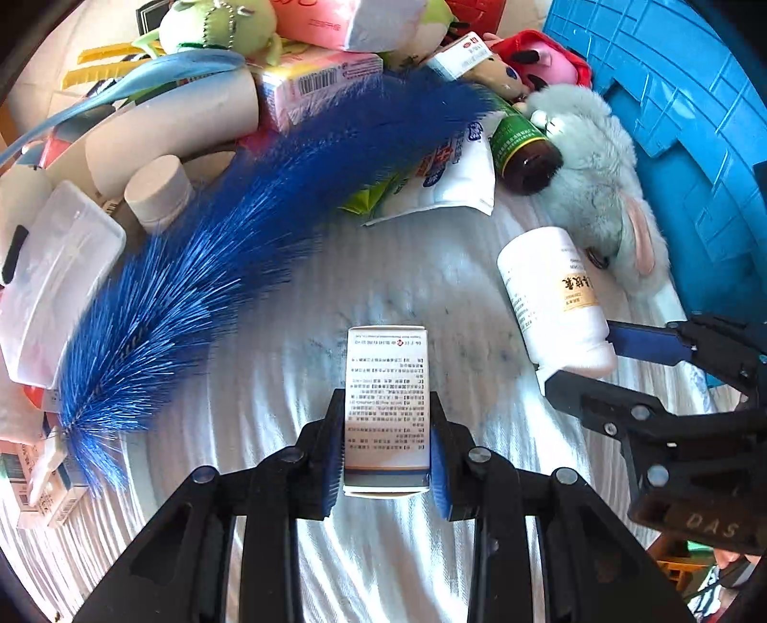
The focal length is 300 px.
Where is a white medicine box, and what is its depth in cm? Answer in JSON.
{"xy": [385, 406], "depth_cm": 9.7}
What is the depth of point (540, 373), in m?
0.119
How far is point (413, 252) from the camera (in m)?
0.135
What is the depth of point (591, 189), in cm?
13.7
